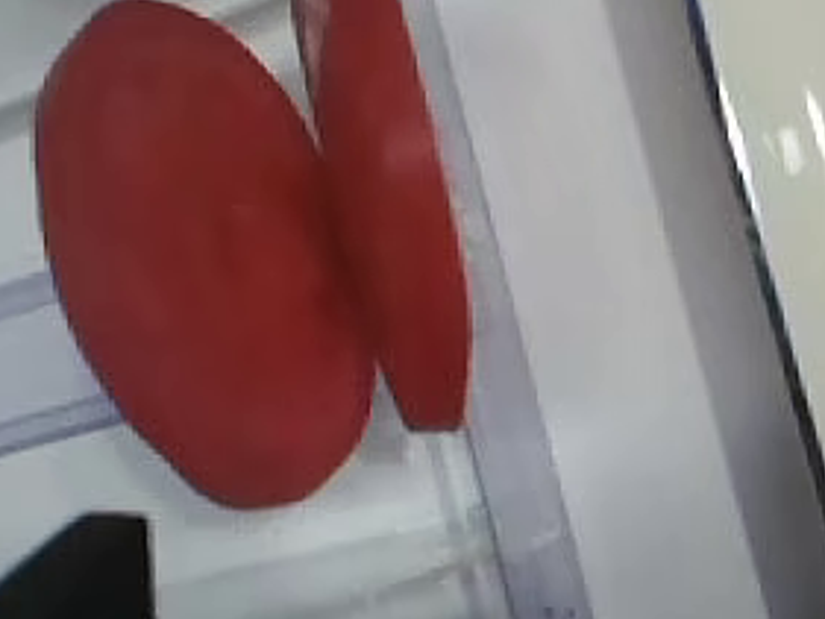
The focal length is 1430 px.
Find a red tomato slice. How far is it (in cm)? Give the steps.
Pixel: (186, 215)
Edges: (132, 1), (260, 505)
Size in pixels = √((260 − 132)² + (505 − 1)²) = 520 px
Physical size ≈ 8.3 cm
Depth = focal length × physical size / size in pixels = 1430 × 8.3 / 520 = 22.8 cm
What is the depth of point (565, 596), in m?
0.265
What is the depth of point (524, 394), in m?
0.267
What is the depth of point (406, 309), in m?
0.207
